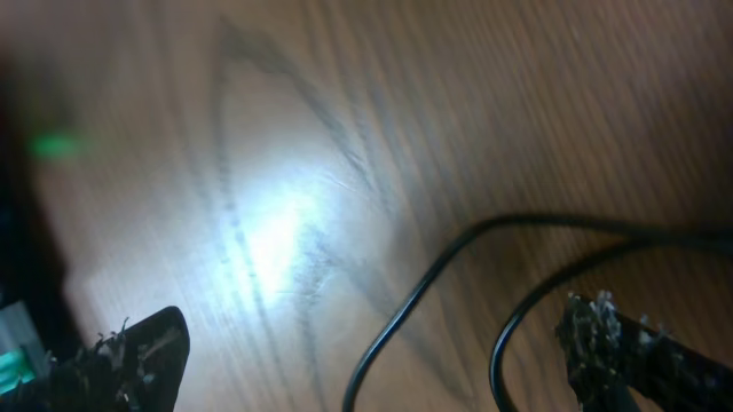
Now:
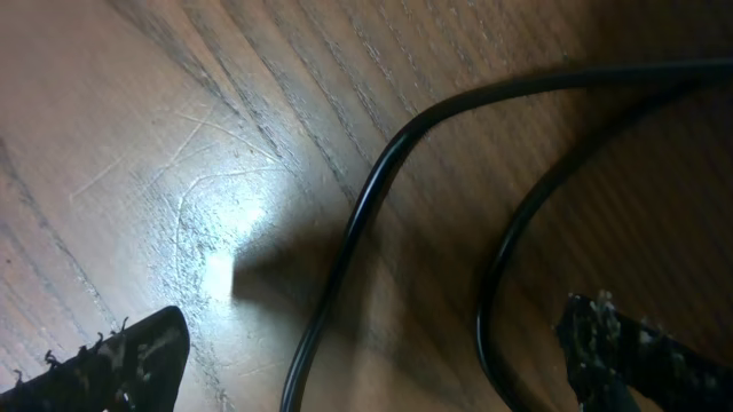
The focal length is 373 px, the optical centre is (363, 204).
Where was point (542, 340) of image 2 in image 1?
[533, 379]
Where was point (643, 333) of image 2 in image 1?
on the gripper
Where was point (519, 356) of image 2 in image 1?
[516, 385]
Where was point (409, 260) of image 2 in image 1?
[458, 305]
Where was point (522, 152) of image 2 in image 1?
[545, 258]
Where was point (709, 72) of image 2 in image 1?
[672, 240]
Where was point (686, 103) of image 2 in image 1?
[655, 254]
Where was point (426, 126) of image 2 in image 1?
[489, 228]
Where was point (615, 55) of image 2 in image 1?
[615, 215]
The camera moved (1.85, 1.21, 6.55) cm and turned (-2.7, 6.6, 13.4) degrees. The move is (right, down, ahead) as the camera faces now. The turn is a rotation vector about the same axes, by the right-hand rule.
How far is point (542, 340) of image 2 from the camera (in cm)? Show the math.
Same point in image 1: (533, 379)
Lens distortion: small
Corrected for the turn = (533, 379) rotated by (2.7, -6.6, -13.4) degrees = (512, 314)
Parallax in x = 512 - 542 = -30 px
Pixels from centre = 512 - 363 = 149 px
Depth = (focal length * move right - pixels from centre * move ahead) / parallax = (373 * 1.85 - 149 * 6.55) / (-30) = (690.05 - 975.95) / (-30) = -285.9 / (-30) = 9.5 cm
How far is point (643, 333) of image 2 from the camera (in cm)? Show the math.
Same point in image 1: it moves with the camera, so can't triangulate
Depth by eye ~ 7.2 cm
